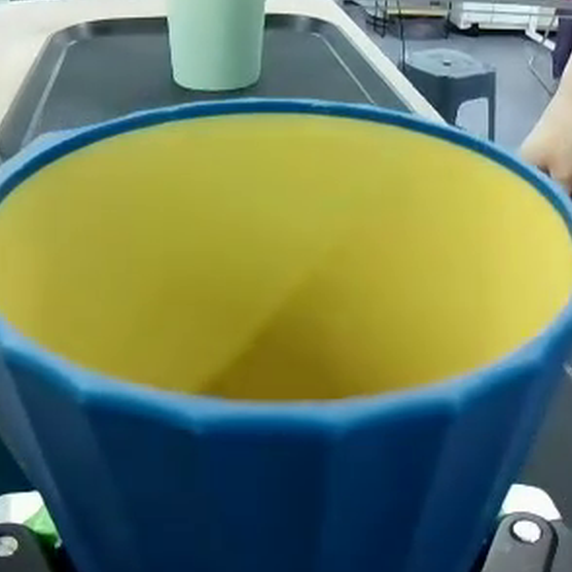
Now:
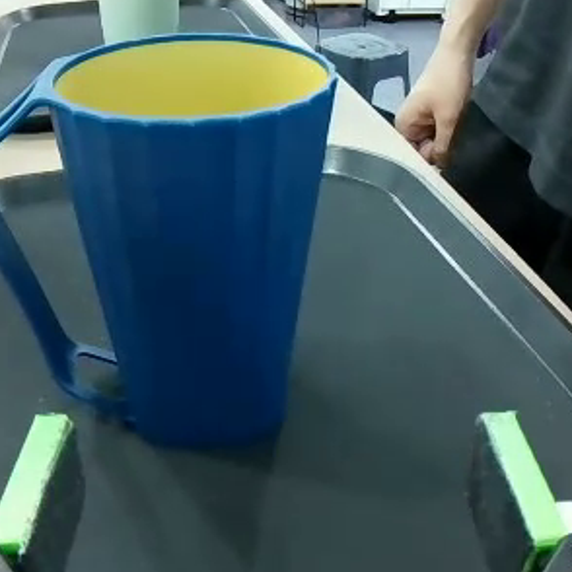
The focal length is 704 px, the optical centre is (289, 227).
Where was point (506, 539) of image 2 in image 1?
on the gripper
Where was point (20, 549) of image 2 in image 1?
on the gripper
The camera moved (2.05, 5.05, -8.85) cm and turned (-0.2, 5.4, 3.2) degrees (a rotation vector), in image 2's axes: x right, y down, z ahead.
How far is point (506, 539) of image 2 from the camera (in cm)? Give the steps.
Match in image 1: it moves with the camera, so can't triangulate
Depth ≈ 10.5 cm
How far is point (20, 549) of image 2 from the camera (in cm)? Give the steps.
Match in image 1: it moves with the camera, so can't triangulate
Depth ≈ 9.1 cm
